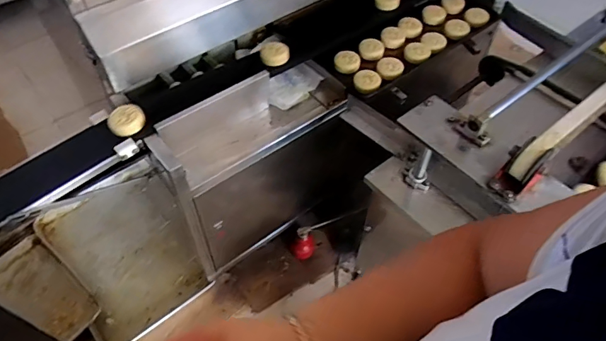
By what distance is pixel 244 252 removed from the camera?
1.527m

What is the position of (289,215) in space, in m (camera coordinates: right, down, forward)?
(-0.051, 0.166, 1.663)

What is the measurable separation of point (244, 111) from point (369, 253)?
20.50 inches

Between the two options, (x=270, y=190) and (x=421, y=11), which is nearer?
(x=421, y=11)

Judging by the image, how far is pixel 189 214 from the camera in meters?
1.124

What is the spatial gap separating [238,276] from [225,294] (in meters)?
0.071

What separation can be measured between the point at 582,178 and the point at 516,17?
514mm

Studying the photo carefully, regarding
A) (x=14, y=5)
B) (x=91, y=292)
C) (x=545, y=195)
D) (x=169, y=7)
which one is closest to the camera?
(x=545, y=195)

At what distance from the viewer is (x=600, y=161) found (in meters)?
1.079

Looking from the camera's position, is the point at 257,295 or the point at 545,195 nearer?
the point at 545,195

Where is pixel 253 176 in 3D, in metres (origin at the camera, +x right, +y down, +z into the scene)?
(-0.174, 0.020, 1.581)

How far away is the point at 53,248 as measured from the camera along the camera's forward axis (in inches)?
59.97

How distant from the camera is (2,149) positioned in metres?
1.888

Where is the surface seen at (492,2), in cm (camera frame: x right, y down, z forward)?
(66.1, -58.4, 155.3)

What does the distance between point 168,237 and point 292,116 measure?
2.407 ft

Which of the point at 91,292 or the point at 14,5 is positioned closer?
the point at 91,292

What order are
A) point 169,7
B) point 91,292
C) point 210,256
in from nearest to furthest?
1. point 169,7
2. point 210,256
3. point 91,292

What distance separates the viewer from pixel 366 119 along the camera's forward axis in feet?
3.789

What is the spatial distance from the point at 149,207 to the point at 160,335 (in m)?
0.536

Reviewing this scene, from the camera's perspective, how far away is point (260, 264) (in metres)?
1.568

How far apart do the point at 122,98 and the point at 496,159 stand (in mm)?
839

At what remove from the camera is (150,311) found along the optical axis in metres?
1.468

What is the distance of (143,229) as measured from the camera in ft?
5.753
